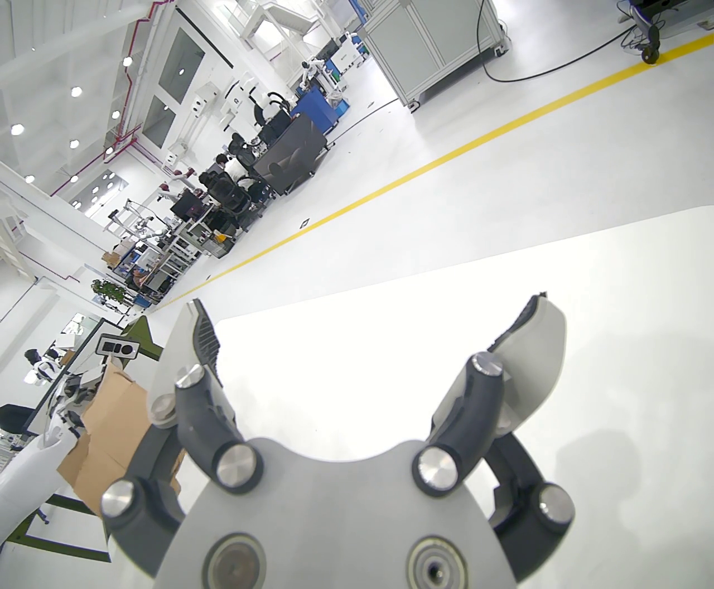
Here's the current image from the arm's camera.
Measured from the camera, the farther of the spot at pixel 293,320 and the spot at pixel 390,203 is the spot at pixel 390,203.
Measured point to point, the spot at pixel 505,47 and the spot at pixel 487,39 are 0.18 metres apart.
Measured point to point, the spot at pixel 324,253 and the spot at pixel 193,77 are 6.37 metres apart.
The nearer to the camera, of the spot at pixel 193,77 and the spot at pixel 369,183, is the spot at pixel 369,183.
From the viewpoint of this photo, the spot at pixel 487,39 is 2.07 metres away.
